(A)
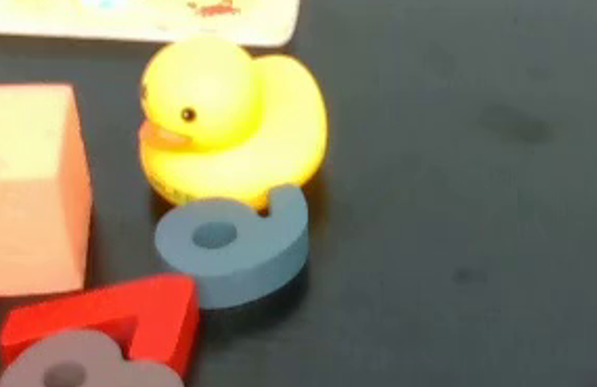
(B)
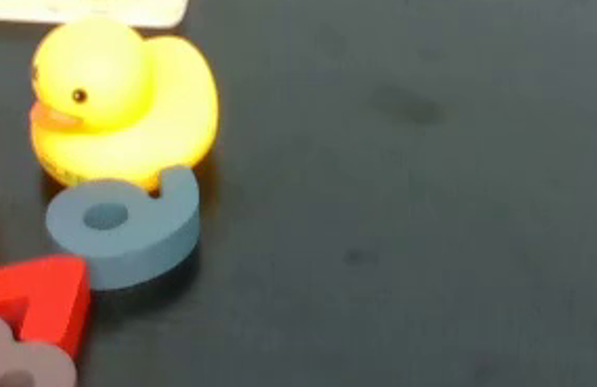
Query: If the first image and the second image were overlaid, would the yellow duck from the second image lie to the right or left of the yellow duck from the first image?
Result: Left.
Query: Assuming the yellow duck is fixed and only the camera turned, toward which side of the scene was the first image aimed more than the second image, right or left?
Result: Left.
